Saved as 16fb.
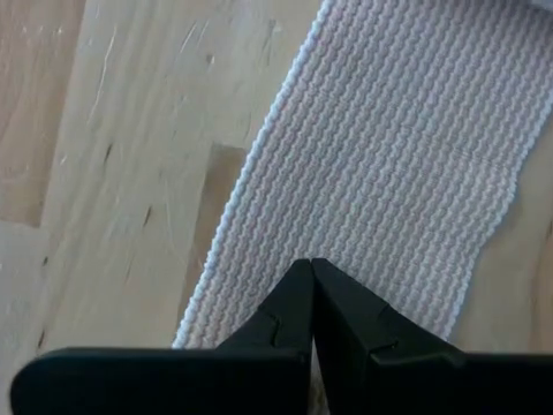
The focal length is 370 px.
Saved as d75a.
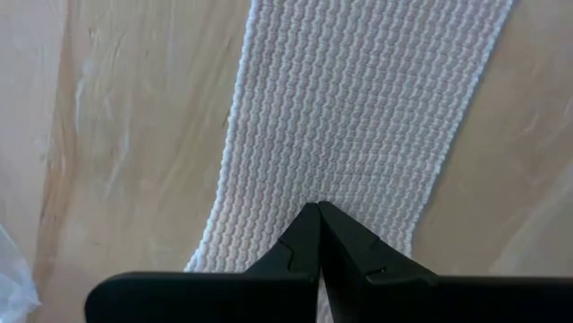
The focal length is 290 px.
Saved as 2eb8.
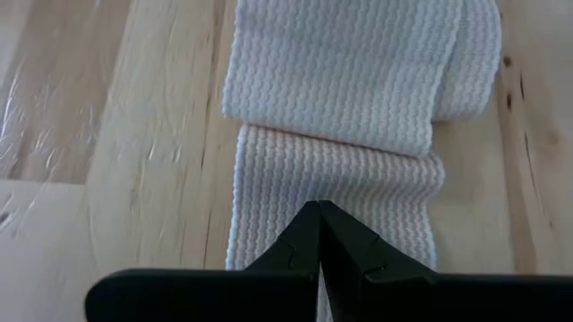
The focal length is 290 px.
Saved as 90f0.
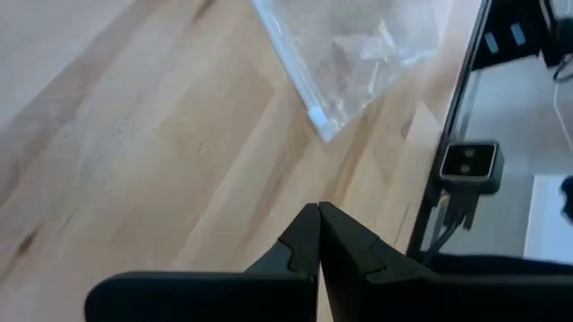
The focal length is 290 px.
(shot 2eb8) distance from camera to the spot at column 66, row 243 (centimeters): 10
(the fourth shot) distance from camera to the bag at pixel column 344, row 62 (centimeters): 23
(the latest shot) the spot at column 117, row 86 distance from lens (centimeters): 13
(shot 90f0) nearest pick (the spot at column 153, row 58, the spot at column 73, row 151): spot at column 73, row 151
